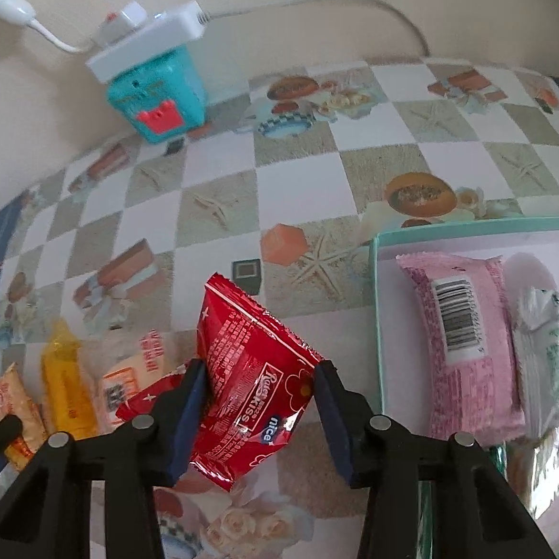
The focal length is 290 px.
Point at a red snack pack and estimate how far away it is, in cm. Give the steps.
Pixel: (259, 365)
Endpoints: (209, 379), (310, 398)
Apparent size = sqrt((310 - 209)^2 + (398 - 379)^2) = 103 px
Actual size: about 4.1 cm
Distance from the camera = focal length * actual size / apparent size = 290 * 4.1 / 103 = 11.5 cm
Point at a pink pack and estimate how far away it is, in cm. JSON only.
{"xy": [460, 291], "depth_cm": 11.3}
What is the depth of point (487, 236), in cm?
13.4
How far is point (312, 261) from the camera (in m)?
0.181
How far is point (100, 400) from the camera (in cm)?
14.2
